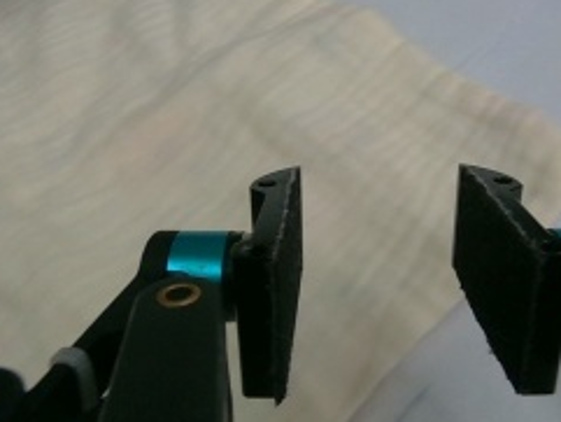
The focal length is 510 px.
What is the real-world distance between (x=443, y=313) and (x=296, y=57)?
13.0 cm

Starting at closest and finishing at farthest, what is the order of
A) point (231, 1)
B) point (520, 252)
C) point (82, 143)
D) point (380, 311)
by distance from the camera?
point (520, 252)
point (380, 311)
point (82, 143)
point (231, 1)

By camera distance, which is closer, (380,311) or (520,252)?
(520,252)

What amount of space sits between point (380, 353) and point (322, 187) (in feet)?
0.21

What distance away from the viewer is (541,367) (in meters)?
0.07

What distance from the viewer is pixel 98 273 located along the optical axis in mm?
182

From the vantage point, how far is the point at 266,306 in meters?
0.07

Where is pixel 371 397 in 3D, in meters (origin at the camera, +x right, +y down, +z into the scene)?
(0.026, 0.053, 0.145)

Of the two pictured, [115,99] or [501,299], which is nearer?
[501,299]

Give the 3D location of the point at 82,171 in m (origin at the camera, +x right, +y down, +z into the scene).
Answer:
(-0.078, -0.016, 0.208)

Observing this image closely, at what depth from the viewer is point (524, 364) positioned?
0.07 m

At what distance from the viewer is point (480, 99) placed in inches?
7.69

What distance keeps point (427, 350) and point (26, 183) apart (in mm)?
165

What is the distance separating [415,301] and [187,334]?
11.0 cm

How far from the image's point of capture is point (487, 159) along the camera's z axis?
18.0 centimetres

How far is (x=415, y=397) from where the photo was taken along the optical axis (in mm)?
143

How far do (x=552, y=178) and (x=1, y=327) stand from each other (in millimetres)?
195

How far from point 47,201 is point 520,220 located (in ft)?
0.59

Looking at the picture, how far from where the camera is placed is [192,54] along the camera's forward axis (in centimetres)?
23.6

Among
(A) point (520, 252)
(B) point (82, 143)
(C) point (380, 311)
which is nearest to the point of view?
(A) point (520, 252)

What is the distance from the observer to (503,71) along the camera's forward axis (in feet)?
0.66

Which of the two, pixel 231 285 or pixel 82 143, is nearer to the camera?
pixel 231 285

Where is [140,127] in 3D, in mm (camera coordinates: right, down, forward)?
(-58, -35, 216)
